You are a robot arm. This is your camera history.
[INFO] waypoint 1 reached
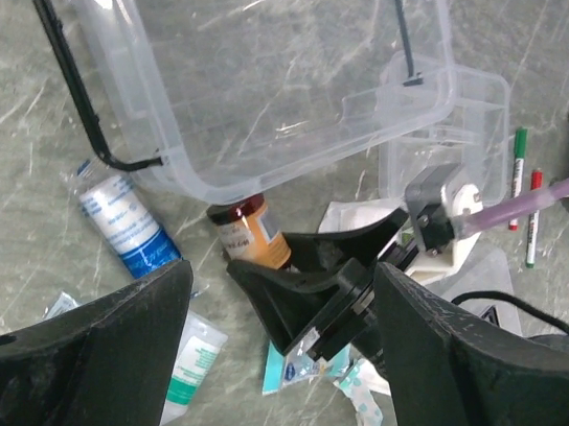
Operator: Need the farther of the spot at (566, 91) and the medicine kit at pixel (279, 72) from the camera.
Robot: The spot at (566, 91).
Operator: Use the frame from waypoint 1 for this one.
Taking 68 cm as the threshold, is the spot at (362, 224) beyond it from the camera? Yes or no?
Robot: No.
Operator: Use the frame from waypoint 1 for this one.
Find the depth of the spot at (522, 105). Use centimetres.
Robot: 55.9 cm.
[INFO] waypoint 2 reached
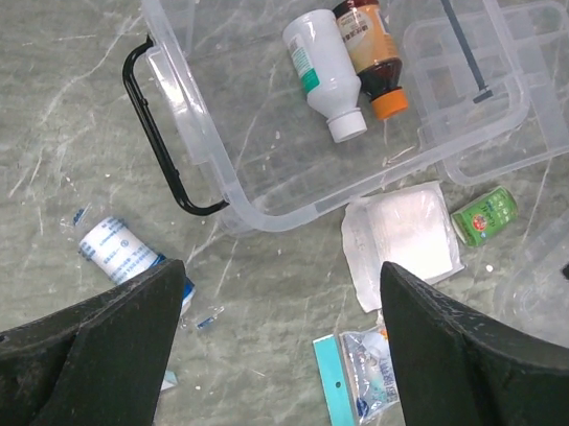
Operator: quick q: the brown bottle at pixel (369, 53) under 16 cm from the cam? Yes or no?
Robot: No.
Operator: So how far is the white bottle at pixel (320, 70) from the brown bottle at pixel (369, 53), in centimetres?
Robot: 4.6 cm.
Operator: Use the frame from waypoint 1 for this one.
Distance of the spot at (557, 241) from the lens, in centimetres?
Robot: 64.1 cm.
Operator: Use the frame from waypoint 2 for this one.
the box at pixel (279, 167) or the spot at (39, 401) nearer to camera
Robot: The spot at (39, 401).
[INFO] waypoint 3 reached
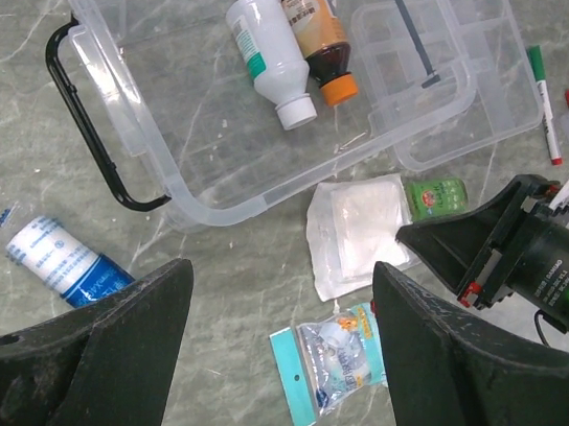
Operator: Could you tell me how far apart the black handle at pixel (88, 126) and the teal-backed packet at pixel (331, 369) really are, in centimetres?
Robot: 24.9 cm.
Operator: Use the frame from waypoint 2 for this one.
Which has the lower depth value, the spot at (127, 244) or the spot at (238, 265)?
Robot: The spot at (127, 244).
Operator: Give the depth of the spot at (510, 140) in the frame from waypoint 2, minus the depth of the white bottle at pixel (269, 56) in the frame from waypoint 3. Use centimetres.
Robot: 10.3 cm.
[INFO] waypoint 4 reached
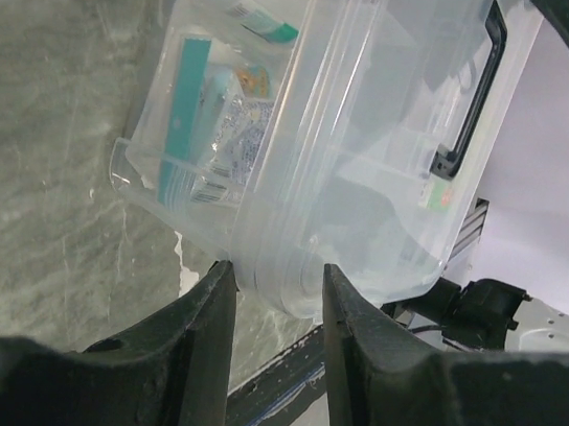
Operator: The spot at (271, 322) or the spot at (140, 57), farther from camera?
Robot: The spot at (271, 322).
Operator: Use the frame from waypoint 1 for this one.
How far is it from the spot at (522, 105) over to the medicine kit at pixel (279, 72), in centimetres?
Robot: 39.5 cm.
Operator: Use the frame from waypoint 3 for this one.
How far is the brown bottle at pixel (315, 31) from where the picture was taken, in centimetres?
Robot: 32.2 cm.
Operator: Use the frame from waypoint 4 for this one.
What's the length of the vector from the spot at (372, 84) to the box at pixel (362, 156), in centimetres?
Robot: 2.6 cm.
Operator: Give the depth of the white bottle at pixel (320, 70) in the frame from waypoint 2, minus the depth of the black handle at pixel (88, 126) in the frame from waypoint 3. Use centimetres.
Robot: 8.9 cm.
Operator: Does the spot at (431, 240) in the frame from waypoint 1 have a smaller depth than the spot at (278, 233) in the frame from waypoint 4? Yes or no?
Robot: No.
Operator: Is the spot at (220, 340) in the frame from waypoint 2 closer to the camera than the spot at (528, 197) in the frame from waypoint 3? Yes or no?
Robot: No.
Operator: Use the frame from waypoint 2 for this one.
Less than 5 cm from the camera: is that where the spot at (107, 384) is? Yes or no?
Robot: No.
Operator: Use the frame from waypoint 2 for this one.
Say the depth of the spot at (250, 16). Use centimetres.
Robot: 35.5 cm.
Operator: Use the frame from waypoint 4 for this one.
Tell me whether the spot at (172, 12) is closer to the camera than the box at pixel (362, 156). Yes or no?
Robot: No.
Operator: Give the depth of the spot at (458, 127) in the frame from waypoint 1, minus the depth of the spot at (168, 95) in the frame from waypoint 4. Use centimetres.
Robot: 26.8 cm.
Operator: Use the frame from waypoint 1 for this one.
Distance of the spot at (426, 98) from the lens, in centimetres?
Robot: 30.0 cm.
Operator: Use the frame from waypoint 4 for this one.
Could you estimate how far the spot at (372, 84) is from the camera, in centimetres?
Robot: 14.4 cm.
